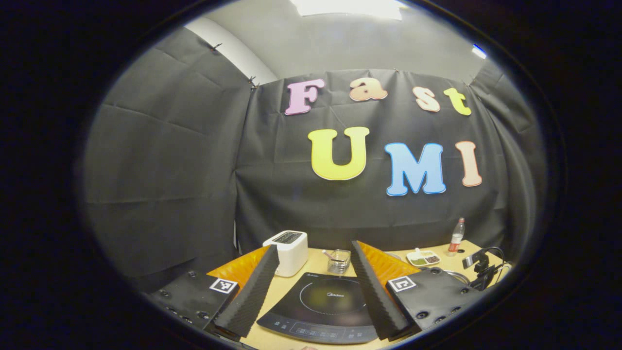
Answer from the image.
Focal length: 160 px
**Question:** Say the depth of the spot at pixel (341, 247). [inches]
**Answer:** 31.5 inches.

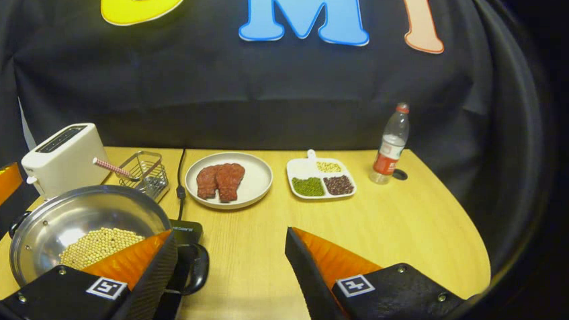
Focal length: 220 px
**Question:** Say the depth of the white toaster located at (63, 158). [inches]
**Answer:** 10.6 inches.

